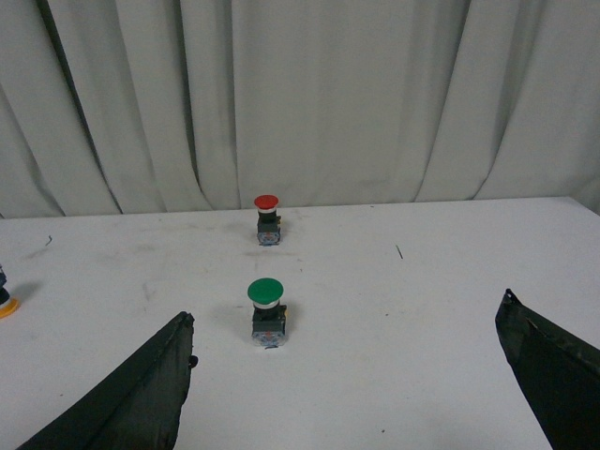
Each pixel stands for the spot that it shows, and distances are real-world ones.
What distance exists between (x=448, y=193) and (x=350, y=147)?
0.219 metres

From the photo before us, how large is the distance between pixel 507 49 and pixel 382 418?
55.1 cm

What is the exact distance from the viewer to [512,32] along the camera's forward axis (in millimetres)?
546

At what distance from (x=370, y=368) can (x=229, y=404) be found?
5.91 inches

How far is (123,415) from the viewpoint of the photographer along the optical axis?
6.7 cm

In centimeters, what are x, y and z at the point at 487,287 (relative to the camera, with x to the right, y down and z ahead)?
(25.5, 7.9, 50.7)

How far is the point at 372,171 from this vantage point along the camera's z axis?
2.195ft

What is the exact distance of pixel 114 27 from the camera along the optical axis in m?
0.536

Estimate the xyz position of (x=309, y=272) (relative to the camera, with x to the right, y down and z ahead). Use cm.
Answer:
(1.3, 6.2, 54.4)

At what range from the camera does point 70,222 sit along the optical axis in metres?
0.695

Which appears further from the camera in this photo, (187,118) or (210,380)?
(187,118)

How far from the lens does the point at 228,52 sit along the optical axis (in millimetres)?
555

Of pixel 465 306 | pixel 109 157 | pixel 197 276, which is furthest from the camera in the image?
pixel 109 157

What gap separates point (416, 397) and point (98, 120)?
60.3 centimetres

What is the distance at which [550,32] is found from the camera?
1.773 ft

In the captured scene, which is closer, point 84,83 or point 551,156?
point 84,83

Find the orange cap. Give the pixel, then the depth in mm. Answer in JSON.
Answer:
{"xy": [7, 306], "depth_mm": 487}

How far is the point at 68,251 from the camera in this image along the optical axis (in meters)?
0.611
